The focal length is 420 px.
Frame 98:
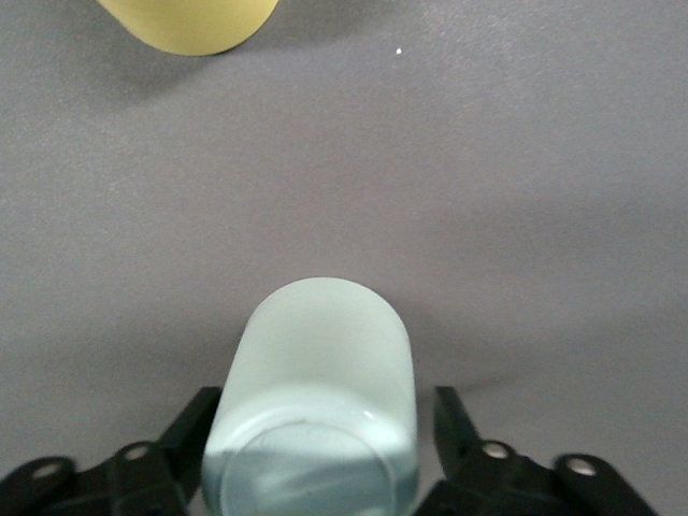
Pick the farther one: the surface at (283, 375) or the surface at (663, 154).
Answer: the surface at (663, 154)
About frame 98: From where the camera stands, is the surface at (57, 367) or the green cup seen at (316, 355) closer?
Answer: the green cup seen at (316, 355)
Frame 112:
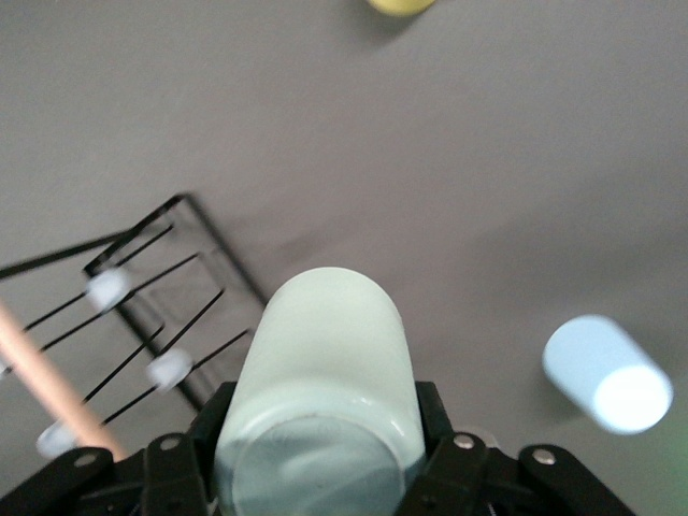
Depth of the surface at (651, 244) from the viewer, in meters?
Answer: ~0.371 m
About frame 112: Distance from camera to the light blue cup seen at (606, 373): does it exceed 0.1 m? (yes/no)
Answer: yes
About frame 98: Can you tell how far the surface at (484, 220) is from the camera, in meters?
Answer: ~0.177 m
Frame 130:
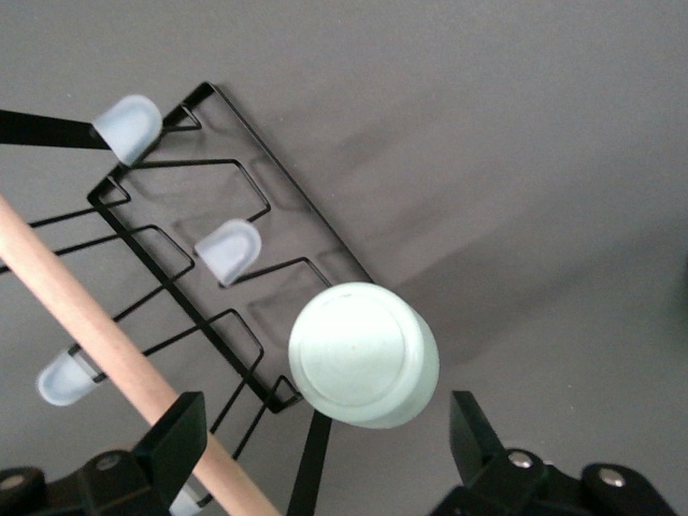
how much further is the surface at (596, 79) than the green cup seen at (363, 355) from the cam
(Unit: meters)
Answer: ~0.126 m
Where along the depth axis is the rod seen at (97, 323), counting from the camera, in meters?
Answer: ~0.152 m
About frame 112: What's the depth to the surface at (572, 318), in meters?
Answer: ~0.392 m
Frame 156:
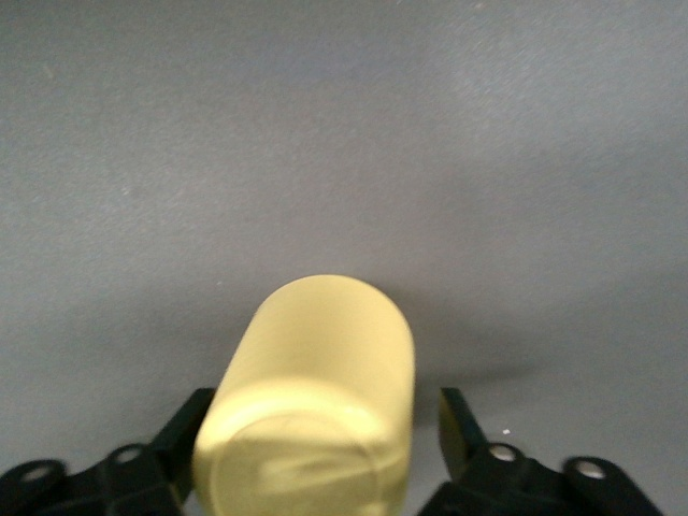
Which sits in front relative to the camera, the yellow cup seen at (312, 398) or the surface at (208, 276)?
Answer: the yellow cup seen at (312, 398)
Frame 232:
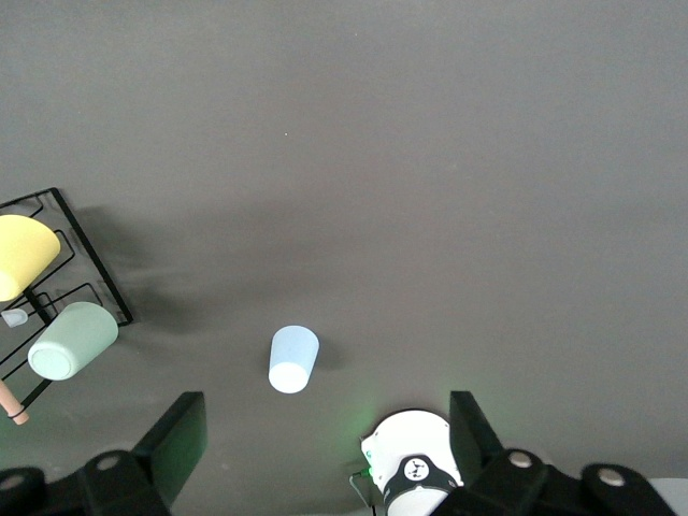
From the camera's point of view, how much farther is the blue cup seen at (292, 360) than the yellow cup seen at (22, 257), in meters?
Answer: ~0.120 m
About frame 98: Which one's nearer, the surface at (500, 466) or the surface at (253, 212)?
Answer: the surface at (500, 466)
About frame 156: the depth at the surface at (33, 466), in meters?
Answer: ~0.104 m
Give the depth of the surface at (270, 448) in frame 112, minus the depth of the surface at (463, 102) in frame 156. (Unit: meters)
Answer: -0.061 m
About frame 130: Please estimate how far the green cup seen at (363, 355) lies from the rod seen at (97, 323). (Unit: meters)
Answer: ~0.100 m
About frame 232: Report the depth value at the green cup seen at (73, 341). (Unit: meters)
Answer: ~0.504 m
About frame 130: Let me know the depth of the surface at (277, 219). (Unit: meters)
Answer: ~0.318 m
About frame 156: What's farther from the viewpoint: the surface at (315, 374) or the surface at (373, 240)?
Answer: the surface at (373, 240)
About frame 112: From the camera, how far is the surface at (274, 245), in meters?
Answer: ~0.393 m
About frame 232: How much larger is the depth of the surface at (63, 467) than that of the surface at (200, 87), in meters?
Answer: ~0.297 m
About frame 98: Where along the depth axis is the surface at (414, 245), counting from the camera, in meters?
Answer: ~0.178 m
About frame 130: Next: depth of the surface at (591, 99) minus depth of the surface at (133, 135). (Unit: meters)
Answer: ~0.129 m
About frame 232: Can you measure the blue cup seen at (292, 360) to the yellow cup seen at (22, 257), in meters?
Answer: ~0.354 m
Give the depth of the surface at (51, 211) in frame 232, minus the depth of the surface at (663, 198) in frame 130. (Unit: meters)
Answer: 0.277 m
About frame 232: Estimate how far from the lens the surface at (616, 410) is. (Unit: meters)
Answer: ~0.740 m
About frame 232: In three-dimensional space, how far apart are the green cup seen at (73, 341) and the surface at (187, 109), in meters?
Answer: ~0.319 m
